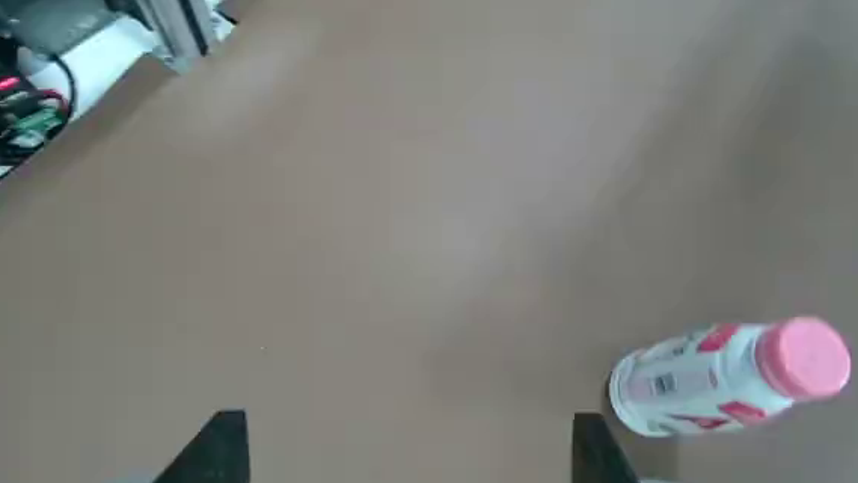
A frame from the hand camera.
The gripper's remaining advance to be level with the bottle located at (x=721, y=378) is 17.4 cm.
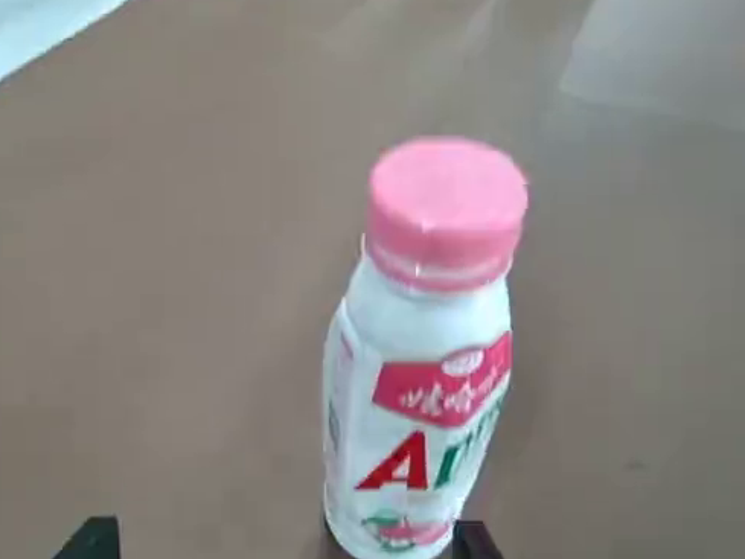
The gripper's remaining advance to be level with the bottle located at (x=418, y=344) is 1.4 cm.
